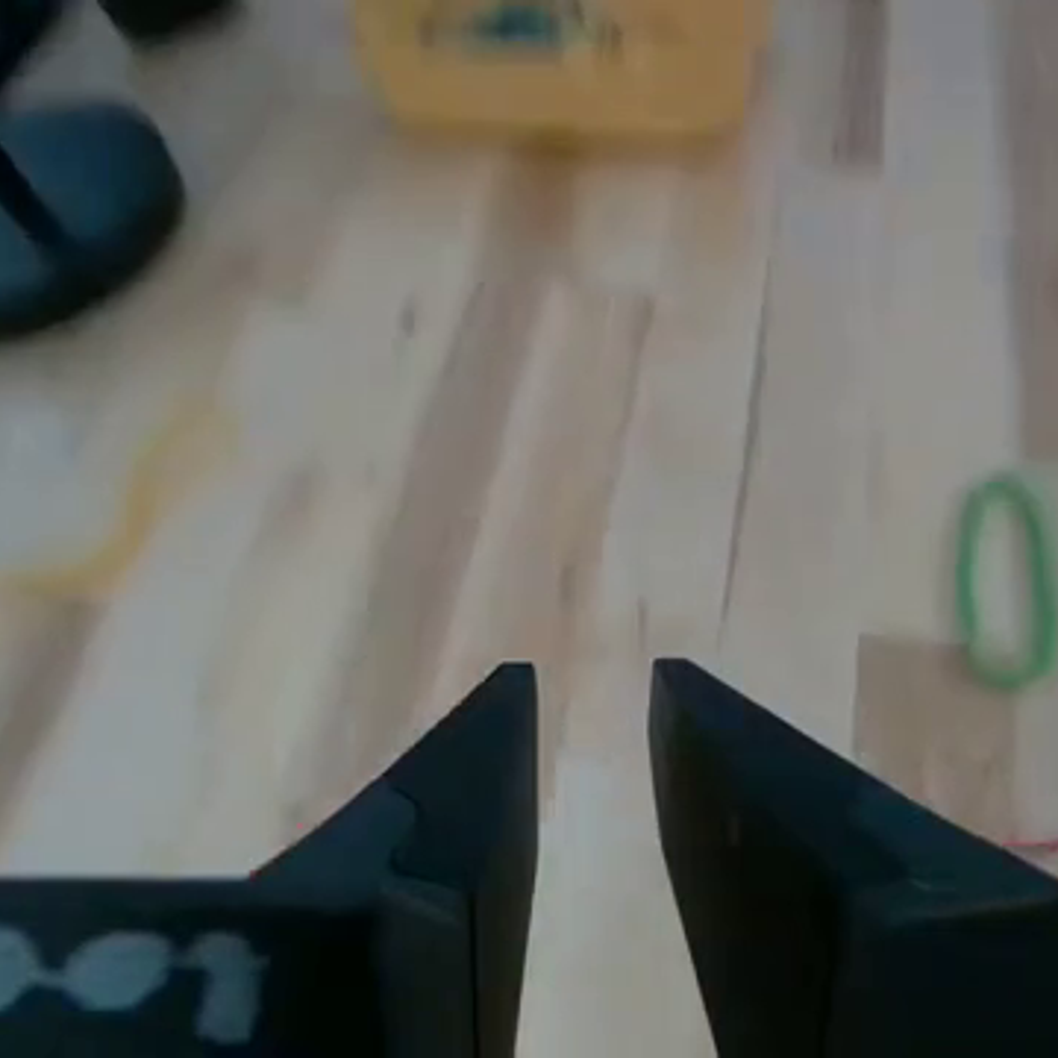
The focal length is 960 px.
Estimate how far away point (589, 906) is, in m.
0.28
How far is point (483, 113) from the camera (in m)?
0.44
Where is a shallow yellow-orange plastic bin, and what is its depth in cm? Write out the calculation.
Location: (551, 69)
Edges: (368, 69), (756, 69)
Span in pixels = 756 - 368 = 388 px
Real span ≈ 17.4 cm
Depth = focal length × real span / span in pixels = 960 × 17.4 / 388 = 43.1 cm
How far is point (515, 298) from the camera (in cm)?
40.7
